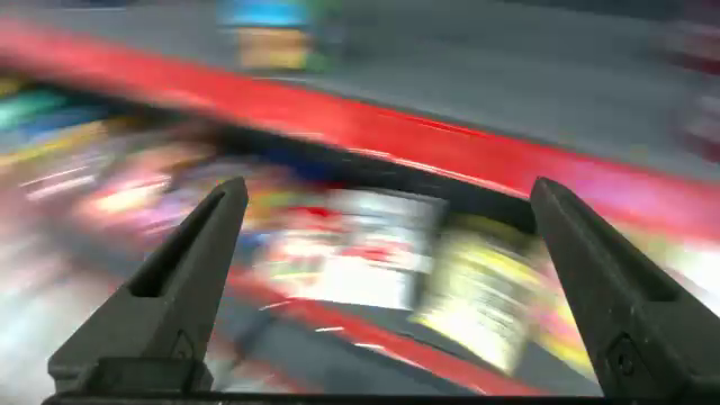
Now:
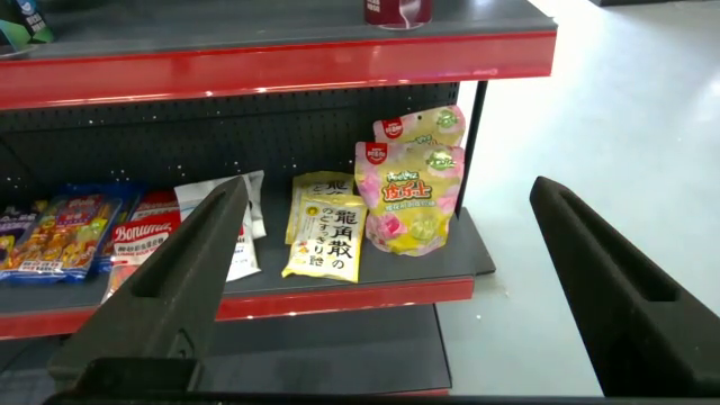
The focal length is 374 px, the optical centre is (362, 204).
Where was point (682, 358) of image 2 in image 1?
on the gripper
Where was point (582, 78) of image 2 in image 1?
out of view
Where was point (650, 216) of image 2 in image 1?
out of view
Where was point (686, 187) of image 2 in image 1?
out of view
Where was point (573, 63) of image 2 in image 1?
out of view
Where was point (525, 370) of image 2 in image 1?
out of view
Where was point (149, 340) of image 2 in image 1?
on the gripper
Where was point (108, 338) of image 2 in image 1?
on the gripper
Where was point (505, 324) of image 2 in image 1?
out of view
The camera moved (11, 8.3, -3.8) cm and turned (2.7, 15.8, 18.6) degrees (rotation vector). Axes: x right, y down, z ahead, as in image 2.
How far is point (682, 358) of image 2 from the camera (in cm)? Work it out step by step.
Match in image 1: it moves with the camera, so can't triangulate
Depth ≈ 6.8 cm
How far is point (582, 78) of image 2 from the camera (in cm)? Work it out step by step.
Match in image 1: out of view, so can't triangulate
Depth ≈ 207.0 cm
